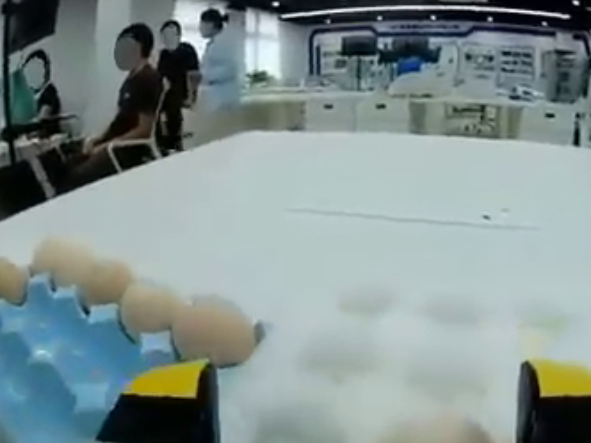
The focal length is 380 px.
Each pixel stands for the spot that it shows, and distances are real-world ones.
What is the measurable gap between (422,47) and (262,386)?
559.7cm

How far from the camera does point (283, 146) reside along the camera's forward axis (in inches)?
33.73

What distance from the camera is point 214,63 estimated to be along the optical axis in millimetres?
2835

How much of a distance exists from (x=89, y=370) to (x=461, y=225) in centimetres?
36.5

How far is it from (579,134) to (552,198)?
234.7cm

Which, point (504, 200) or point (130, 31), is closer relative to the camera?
point (504, 200)

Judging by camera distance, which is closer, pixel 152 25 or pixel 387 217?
pixel 387 217

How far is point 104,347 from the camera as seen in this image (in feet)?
0.59

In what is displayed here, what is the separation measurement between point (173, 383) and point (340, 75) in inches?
236.02

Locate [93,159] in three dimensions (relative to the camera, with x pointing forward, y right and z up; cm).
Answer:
(184.7, -113.4, 31.2)

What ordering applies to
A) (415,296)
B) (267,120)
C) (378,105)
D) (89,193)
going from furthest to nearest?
1. (267,120)
2. (378,105)
3. (89,193)
4. (415,296)

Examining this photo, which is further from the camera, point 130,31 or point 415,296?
point 130,31

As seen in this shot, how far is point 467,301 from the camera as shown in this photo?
0.818 feet

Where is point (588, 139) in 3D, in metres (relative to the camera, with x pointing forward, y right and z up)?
(1.978, 2.008, 0.548)

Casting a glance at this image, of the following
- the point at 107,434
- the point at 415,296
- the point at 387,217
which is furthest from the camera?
the point at 387,217

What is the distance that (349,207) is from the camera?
457 millimetres

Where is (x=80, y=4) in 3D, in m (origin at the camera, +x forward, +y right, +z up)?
(3.843, -3.070, 2.752)

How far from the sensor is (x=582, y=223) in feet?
1.11

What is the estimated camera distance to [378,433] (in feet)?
0.43

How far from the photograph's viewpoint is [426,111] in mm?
2591

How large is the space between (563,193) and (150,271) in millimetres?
536

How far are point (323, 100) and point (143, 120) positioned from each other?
4.408ft

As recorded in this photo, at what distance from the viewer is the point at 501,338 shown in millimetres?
203
